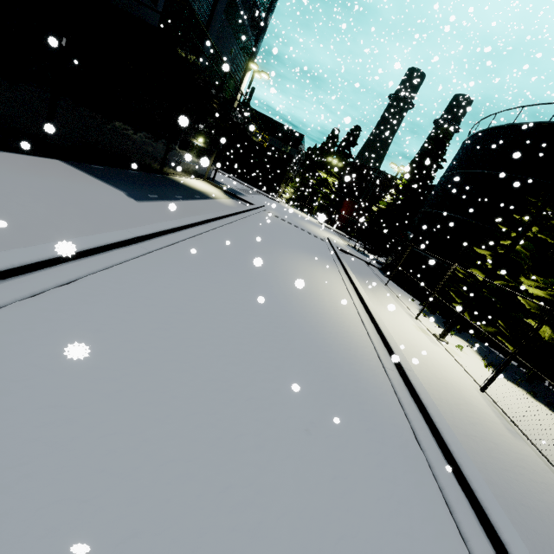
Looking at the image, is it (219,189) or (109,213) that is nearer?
(109,213)

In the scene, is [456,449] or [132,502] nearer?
[132,502]

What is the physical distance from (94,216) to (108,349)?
18.4ft

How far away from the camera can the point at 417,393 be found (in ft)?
19.9

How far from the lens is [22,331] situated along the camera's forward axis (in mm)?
3283

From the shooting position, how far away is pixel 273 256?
12.2 meters

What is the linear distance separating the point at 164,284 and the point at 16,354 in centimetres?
289

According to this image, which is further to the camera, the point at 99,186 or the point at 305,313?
the point at 99,186

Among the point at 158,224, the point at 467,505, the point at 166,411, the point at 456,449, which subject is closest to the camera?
the point at 166,411

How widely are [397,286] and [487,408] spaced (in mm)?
13881

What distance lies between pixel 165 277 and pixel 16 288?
259cm

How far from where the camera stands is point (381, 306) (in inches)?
543

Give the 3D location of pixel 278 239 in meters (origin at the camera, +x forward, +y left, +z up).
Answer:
(16.36, -0.08, 2.22)

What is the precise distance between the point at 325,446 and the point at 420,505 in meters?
1.44

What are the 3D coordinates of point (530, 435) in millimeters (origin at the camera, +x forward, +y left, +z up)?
(7223, -6602, -4142)

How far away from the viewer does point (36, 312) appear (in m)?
3.65

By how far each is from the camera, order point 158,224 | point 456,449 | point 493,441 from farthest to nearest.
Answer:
point 158,224 > point 493,441 > point 456,449

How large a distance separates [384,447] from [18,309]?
560cm

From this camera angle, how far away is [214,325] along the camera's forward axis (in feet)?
17.3

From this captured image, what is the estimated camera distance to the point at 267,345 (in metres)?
5.50

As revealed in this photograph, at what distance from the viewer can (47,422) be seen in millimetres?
2584

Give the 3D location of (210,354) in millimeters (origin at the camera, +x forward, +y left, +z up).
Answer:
(4469, 1068, -1250)

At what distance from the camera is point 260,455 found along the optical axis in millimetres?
3271
